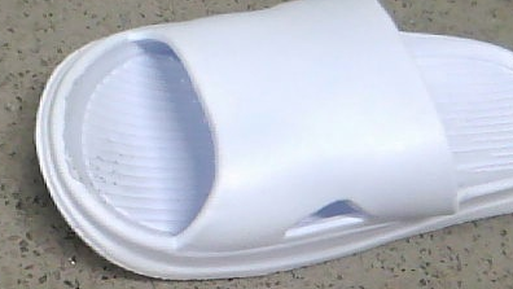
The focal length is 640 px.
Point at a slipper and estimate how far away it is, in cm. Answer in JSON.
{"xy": [298, 134], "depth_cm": 19.8}
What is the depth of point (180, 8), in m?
0.28
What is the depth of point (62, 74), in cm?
20.5
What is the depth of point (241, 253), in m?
0.20
